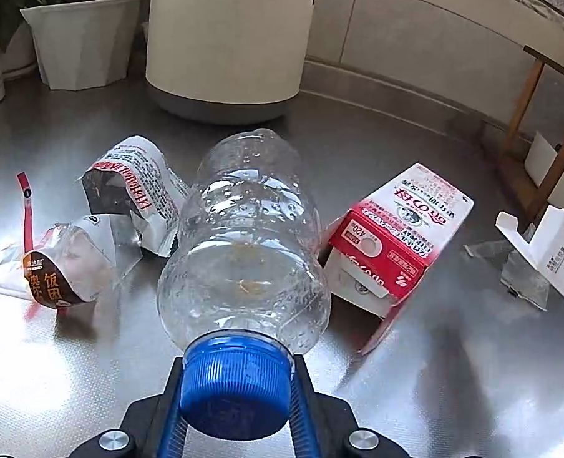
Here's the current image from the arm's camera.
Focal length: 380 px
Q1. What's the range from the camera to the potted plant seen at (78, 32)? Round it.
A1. 15 inches

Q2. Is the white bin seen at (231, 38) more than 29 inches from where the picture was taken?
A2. No

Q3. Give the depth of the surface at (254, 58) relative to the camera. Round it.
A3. 14 inches

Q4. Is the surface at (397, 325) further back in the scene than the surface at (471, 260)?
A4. No

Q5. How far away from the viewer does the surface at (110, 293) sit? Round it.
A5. 8 inches

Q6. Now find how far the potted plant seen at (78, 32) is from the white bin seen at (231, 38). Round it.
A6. 8 inches

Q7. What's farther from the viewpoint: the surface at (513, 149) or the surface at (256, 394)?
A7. The surface at (513, 149)

